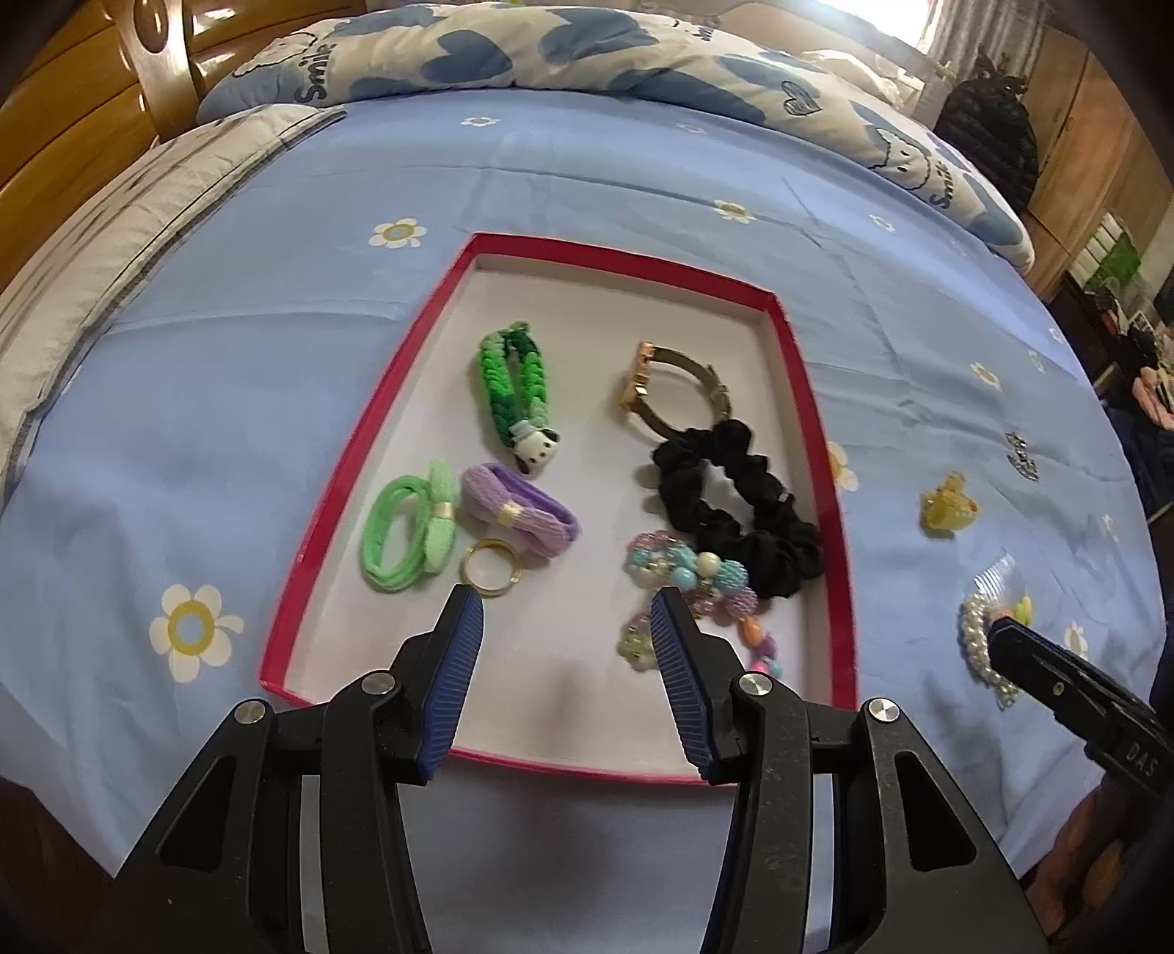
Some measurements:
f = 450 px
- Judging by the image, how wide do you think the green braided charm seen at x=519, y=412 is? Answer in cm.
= 3.0
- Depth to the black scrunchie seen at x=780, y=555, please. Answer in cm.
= 17.4
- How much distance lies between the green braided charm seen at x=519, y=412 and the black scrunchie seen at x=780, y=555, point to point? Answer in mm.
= 132
